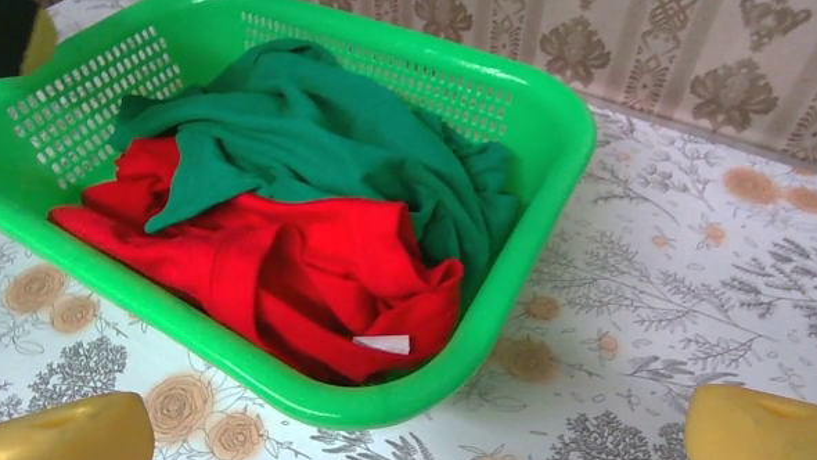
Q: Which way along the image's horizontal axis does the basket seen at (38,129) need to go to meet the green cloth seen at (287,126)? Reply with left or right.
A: right
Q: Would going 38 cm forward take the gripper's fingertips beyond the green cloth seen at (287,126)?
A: yes
